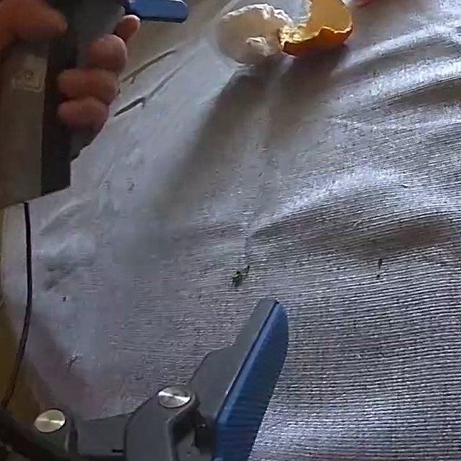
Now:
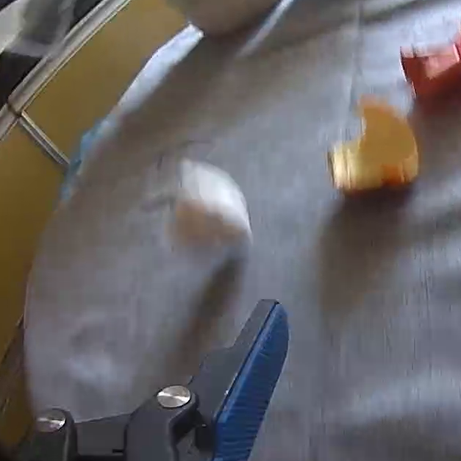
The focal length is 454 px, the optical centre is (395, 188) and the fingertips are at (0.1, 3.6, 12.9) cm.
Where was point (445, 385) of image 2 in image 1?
[366, 176]
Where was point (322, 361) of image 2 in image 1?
[262, 178]
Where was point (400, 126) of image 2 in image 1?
[339, 3]
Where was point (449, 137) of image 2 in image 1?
[380, 13]
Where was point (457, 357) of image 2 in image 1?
[377, 157]
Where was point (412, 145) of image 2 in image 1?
[347, 16]
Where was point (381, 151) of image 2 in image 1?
[321, 20]
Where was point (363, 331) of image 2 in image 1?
[298, 149]
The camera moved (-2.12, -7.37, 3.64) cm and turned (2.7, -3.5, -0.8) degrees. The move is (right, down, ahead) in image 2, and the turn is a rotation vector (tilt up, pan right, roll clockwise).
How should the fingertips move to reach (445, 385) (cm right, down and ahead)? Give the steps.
Same point in image 1: (366, 176)
Lens distortion: too large to triangulate
Depth ~ 16.7 cm
Right of the camera ~ 2.0 cm
Down from the camera ~ 7.8 cm
From the fingertips = (right, down, depth) - fingertips = (2.0, 7.8, 16.7) - (0.1, 3.6, 12.9) = (1.9, 4.2, 3.8) cm
Would closing now pinch that exact spot? no
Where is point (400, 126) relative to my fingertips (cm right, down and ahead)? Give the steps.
Same point in image 1: (339, 3)
Lens distortion: too large to triangulate
Depth ~ 24.4 cm
Right of the camera = (x - centre x) * depth / focal length = (400 - 395) * 24.4 / 454 = 0.3 cm
Down from the camera = (y - centre y) * depth / focal length = (126 - 188) * 24.4 / 454 = -3.3 cm
From the fingertips = (right, down, depth) - fingertips = (0.3, -3.3, 24.4) - (0.1, 3.6, 12.9) = (0.2, -6.9, 11.5) cm
Would closing now pinch that exact spot? no
